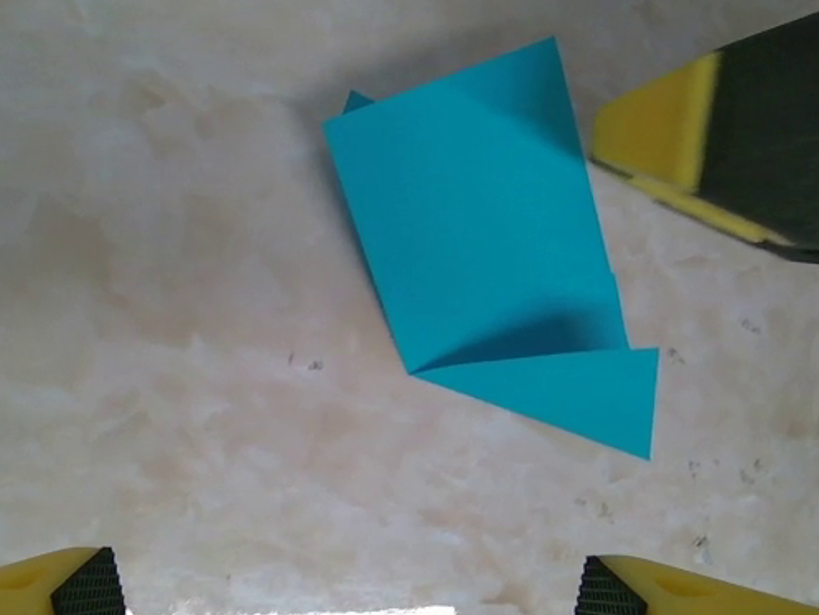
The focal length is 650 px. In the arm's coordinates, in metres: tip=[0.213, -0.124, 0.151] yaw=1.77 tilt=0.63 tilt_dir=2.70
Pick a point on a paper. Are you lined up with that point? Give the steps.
Paper: at (488, 243)
Spot straight below the gripper: (185, 457)
Gap right in the picture ≈ 0.109 m
Gap up in the picture ≈ 0.079 m
Picture right, in the arm's axes = (cos(yaw), sin(yaw)) = (cos(1.77), sin(1.77)) = (-0.198, 0.980)
Picture up, in the arm's axes = (-sin(yaw), cos(yaw)) = (-0.980, -0.198)
Move = gap right · picture right + gap up · picture up = 0.109 · (-0.198, 0.980) + 0.079 · (-0.980, -0.198) = (-0.099, 0.091) m
New position = tip + move = (0.213, -0.124) + (-0.099, 0.091) = (0.114, -0.033) m
Length of the move = √((-0.099)² + 0.091²) = 0.134 m
Lined up (within 0.02 m)? 0.134 ≥ 0.02, so no
